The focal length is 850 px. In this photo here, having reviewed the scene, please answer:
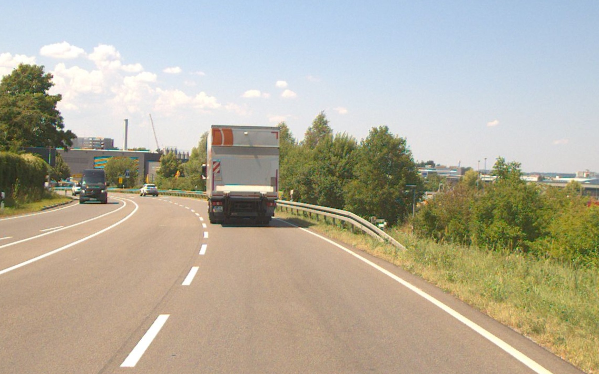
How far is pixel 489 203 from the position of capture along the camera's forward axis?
44.8 m

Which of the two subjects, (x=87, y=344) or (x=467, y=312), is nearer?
(x=87, y=344)

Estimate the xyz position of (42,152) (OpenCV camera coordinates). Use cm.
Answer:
(-2292, -296, 7611)

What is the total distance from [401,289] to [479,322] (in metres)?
3.25

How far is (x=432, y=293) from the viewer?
12906 mm

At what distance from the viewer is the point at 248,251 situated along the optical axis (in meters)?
20.7

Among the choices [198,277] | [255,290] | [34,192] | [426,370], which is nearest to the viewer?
[426,370]

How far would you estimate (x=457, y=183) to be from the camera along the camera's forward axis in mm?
53369

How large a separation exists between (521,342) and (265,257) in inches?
425

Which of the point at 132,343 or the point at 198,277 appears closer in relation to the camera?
the point at 132,343

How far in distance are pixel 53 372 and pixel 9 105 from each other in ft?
252

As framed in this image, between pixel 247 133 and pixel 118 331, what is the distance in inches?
868

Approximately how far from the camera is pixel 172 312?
10491 millimetres

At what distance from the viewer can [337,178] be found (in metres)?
75.7

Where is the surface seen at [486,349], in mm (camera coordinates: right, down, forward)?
(1844, 1529, 8381)

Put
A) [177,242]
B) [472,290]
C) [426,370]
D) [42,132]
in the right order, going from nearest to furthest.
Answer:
[426,370], [472,290], [177,242], [42,132]

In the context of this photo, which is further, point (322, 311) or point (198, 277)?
point (198, 277)

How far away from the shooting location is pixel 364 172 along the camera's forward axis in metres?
71.1

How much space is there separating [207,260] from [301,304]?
7.22 m

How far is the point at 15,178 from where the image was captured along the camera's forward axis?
57400 millimetres

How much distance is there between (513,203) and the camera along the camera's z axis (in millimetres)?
40103

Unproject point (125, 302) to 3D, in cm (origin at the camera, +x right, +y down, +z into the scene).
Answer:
(-234, 148, 1142)

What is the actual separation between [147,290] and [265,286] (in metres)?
1.86
